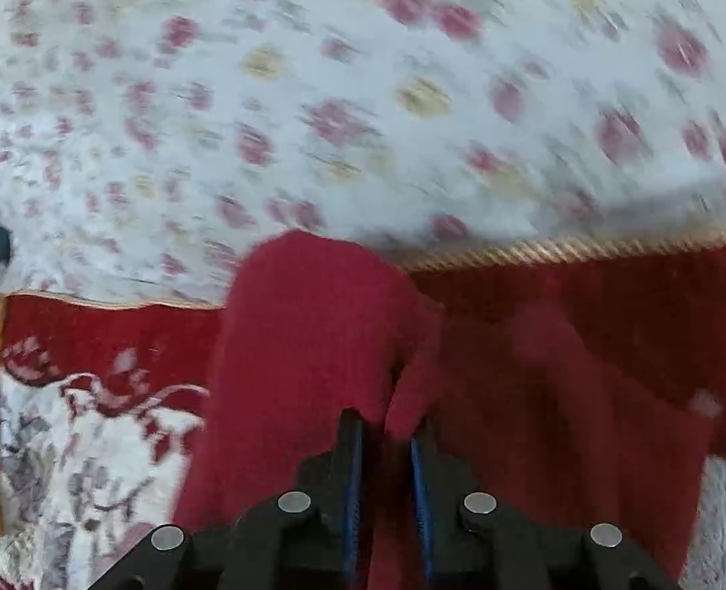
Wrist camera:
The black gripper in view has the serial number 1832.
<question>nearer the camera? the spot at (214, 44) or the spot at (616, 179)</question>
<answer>It's the spot at (616, 179).</answer>
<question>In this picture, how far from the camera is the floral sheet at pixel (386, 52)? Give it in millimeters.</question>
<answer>I'd say 193 mm.</answer>
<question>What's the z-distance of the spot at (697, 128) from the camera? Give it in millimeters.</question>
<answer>140 mm from the camera.</answer>
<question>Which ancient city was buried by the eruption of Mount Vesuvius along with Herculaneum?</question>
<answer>Pompeii</answer>
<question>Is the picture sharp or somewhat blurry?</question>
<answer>The picture is somewhat blurry, with soft detail in many places.</answer>
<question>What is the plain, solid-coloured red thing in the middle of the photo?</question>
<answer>It is a piece of red cloth.</answer>
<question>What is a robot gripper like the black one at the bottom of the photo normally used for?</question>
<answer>It is used for grasping, holding and moving objects.</answer>
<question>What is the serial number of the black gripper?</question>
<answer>1832</answer>
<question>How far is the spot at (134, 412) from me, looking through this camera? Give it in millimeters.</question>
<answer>Its depth is about 328 mm.</answer>
